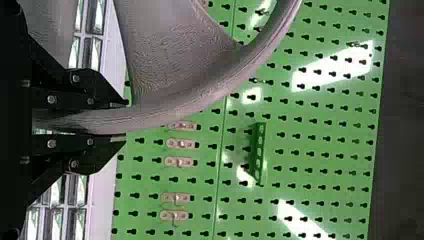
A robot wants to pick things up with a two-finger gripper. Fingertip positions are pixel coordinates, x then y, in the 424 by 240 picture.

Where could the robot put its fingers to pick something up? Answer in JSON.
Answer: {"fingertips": [[251, 132], [272, 151]]}

